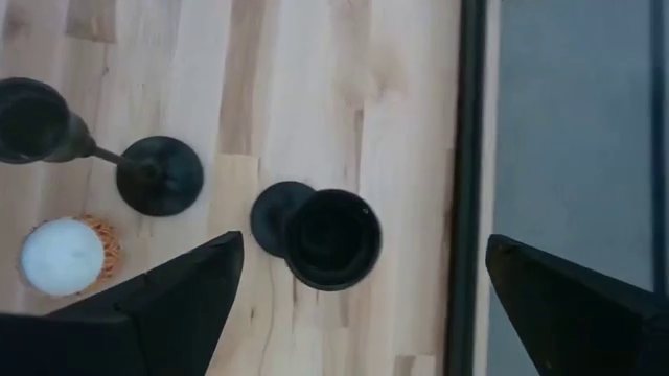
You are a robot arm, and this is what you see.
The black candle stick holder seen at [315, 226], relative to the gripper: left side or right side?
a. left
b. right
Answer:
a.
